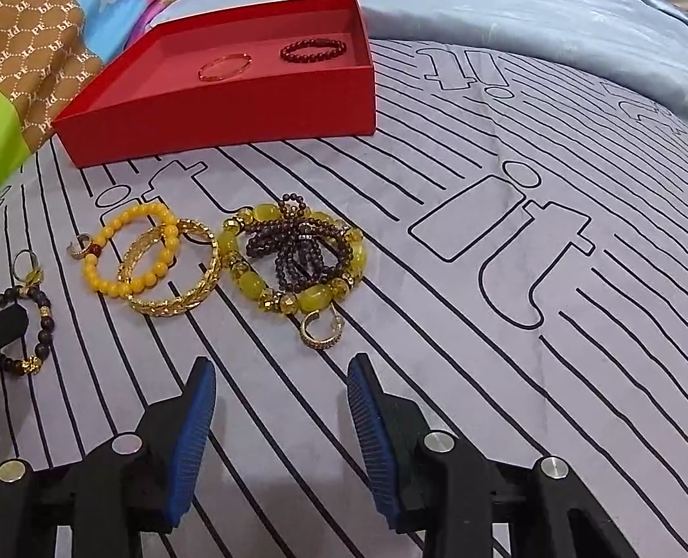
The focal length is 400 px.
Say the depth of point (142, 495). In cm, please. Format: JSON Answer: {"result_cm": 5.9}
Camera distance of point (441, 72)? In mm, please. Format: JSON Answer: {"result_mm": 323}
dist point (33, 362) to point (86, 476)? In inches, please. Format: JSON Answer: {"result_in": 5.6}
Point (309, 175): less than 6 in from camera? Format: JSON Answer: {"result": false}
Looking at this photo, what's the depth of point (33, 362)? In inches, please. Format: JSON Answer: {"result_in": 6.0}
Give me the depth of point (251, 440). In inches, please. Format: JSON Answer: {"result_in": 5.5}
